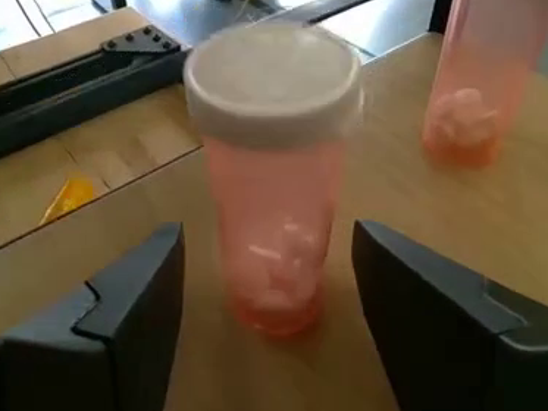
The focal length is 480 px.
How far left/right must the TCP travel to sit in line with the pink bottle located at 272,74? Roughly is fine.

4 millimeters to the left

